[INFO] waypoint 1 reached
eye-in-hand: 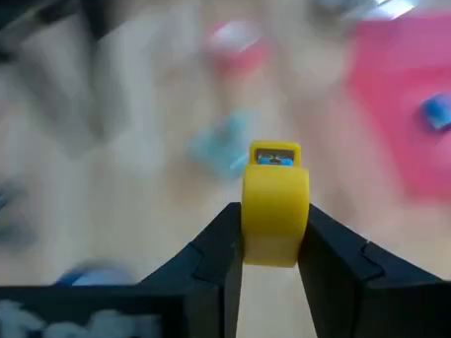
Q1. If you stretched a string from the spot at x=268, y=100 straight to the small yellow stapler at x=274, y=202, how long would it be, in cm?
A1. 27.3 cm

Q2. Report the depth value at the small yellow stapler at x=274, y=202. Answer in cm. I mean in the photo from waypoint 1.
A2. 8.4 cm

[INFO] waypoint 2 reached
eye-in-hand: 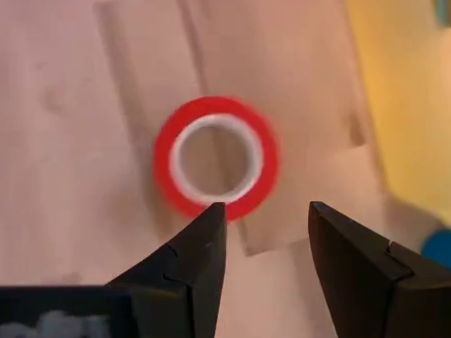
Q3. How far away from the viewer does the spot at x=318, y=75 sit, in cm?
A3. 18.5 cm

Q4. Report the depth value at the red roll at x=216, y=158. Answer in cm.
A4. 18.0 cm

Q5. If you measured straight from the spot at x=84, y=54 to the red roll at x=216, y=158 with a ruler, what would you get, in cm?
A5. 8.8 cm

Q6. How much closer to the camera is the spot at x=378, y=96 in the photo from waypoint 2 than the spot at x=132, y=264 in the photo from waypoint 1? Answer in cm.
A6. 6.5 cm

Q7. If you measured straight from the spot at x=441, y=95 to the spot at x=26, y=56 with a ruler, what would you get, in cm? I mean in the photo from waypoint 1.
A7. 47.2 cm

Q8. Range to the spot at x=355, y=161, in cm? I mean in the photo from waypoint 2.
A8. 18.9 cm

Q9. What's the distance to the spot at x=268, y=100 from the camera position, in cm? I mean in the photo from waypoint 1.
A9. 34.2 cm

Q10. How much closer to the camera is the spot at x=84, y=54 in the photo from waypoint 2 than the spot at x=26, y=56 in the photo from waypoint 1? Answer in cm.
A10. 19.2 cm

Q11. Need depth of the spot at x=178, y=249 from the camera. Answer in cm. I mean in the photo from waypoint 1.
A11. 25.6 cm

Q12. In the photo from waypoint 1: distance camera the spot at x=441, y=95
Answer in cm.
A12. 35.4 cm

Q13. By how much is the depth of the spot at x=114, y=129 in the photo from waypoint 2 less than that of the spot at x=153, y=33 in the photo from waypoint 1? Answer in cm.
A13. 21.7 cm

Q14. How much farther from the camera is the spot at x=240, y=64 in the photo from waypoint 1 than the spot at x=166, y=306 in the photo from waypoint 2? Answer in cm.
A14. 31.7 cm

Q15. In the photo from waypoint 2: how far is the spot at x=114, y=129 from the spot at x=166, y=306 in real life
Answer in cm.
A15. 14.3 cm

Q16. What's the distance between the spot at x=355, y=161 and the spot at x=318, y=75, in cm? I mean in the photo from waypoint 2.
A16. 5.6 cm

